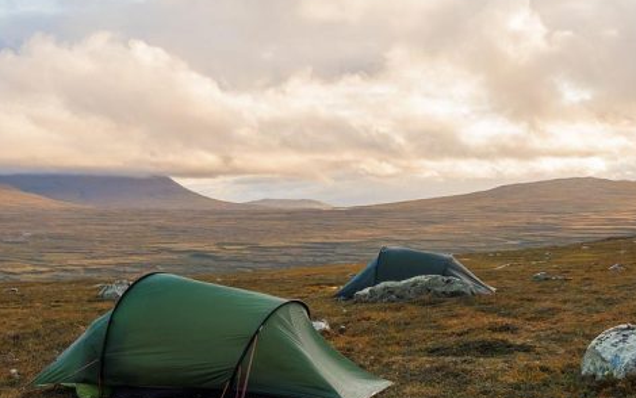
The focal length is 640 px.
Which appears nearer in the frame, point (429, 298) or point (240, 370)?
point (240, 370)

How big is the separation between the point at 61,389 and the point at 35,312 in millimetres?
19399

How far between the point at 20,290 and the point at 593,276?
45.2 meters

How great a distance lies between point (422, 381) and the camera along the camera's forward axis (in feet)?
48.6

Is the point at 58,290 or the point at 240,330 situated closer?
the point at 240,330

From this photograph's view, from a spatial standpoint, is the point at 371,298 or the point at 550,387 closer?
the point at 550,387

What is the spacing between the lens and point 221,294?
15403 mm

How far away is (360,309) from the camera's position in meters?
27.5

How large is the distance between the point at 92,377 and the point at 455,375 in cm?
851

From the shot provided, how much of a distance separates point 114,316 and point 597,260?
4491 cm

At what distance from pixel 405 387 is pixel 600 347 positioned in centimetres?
442

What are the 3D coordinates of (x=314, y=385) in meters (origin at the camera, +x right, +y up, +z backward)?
(-0.06, -3.98, -13.56)

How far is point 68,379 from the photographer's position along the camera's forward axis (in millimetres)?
15129

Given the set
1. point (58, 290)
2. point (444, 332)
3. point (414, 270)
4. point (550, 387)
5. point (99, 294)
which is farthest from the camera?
point (58, 290)

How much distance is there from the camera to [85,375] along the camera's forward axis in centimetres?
1502

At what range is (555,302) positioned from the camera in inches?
1032

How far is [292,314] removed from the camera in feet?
50.0

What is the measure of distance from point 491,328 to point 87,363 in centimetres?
1244

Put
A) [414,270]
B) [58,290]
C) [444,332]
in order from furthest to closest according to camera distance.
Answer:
[58,290] → [414,270] → [444,332]

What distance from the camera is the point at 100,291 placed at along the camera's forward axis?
42087mm

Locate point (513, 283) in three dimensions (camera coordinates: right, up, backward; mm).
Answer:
(11102, -4825, -35641)

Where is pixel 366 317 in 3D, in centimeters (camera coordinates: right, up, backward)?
(191, -469, -2500)

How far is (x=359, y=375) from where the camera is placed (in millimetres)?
14960
